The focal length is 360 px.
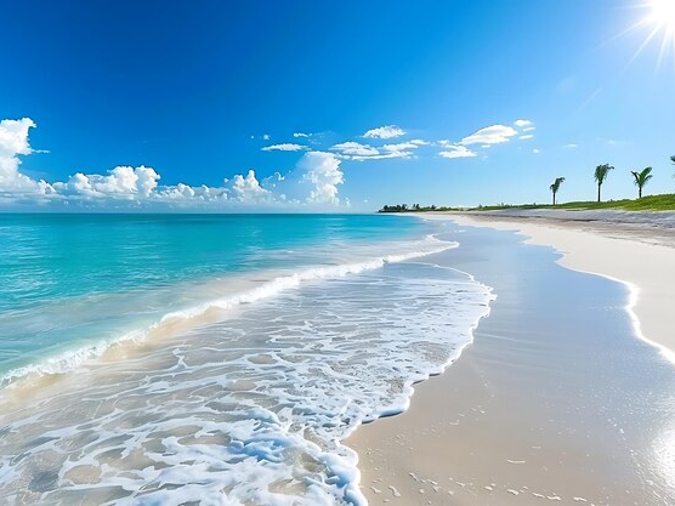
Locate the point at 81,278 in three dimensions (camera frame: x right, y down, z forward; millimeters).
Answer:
(-9144, 928, 13482)

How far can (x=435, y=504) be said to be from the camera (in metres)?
2.65

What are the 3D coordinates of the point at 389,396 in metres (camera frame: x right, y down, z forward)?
(0.63, 1.75, 4.42)

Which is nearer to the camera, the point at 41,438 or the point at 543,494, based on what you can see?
the point at 543,494

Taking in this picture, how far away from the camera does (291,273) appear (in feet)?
45.7

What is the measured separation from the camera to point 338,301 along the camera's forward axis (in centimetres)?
967

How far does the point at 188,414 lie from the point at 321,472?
78.7 inches

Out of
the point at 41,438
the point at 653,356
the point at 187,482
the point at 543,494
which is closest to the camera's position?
the point at 543,494

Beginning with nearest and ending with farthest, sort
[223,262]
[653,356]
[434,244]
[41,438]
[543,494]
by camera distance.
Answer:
[543,494] → [41,438] → [653,356] → [223,262] → [434,244]

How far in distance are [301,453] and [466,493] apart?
1507mm

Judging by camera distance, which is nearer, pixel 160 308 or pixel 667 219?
pixel 160 308

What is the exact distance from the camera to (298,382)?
5.02 m

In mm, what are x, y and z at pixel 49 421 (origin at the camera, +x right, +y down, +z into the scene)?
(-3330, 1958, 4365)

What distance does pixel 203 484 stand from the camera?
3141 millimetres

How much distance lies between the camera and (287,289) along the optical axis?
37.6 feet

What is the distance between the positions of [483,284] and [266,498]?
9.40 meters

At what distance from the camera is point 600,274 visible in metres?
10.9

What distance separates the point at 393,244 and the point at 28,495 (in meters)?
24.7

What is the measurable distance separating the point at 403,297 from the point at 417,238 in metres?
23.4

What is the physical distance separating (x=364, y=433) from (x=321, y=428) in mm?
479

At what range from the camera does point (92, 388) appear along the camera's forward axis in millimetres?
5176

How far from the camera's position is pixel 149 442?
3.84 metres

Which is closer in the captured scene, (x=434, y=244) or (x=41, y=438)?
(x=41, y=438)
